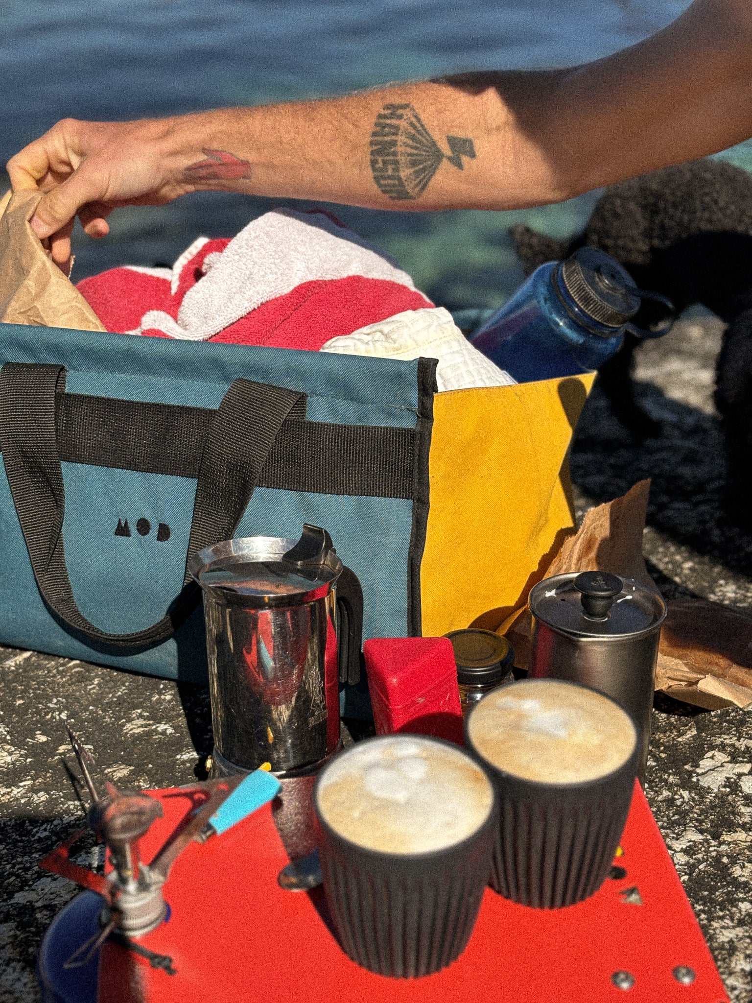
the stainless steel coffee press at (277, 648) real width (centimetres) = 11
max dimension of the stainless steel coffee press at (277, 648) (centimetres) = 17
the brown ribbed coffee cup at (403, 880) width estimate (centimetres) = 9
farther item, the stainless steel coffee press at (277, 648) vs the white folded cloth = white folded cloth
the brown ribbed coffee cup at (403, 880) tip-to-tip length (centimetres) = 13
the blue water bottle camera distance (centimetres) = 127
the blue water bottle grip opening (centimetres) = 10
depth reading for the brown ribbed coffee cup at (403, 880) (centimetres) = 79
